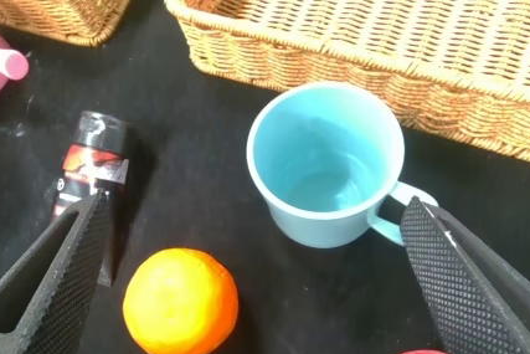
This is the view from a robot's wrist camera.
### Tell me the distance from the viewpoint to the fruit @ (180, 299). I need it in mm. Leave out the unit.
234

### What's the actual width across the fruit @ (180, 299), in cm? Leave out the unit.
6.7

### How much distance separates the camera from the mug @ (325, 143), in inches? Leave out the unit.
10.6

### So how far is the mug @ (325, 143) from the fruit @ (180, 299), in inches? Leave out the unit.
5.5

